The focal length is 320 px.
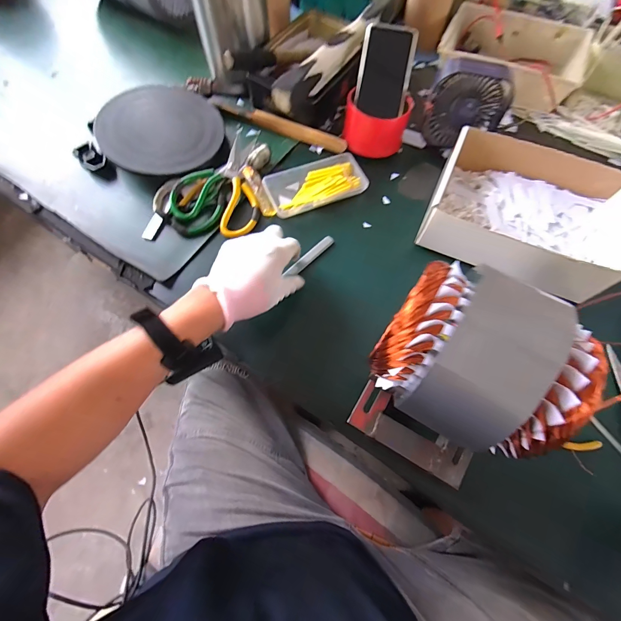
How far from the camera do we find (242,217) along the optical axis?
515mm

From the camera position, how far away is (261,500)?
0.468 metres

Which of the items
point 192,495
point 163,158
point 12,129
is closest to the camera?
point 192,495

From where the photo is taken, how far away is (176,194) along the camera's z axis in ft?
1.646

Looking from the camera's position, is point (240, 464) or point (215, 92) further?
point (215, 92)

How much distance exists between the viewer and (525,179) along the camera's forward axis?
49.5 cm

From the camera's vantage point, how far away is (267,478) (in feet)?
1.611

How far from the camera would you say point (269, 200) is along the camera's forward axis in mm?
512

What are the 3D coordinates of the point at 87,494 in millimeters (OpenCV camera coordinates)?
(-705, 583, 1013)

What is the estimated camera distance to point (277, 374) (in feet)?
1.543

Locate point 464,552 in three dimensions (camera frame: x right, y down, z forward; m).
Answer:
(0.247, 0.390, 0.512)

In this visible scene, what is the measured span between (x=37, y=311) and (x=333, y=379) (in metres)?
1.451

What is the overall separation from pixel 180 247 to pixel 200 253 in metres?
0.031

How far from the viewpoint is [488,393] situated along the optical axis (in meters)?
0.234

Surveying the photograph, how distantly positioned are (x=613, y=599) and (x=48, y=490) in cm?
62.1

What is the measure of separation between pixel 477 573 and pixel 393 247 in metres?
0.503

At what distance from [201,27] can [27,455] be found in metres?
0.685

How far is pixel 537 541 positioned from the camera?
427mm

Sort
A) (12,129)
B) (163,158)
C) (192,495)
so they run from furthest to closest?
(12,129) → (163,158) → (192,495)

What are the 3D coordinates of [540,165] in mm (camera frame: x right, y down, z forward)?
(350, -220, 500)

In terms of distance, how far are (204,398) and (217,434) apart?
2.53 inches

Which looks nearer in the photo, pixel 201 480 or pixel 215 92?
pixel 201 480

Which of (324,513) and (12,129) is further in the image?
(12,129)
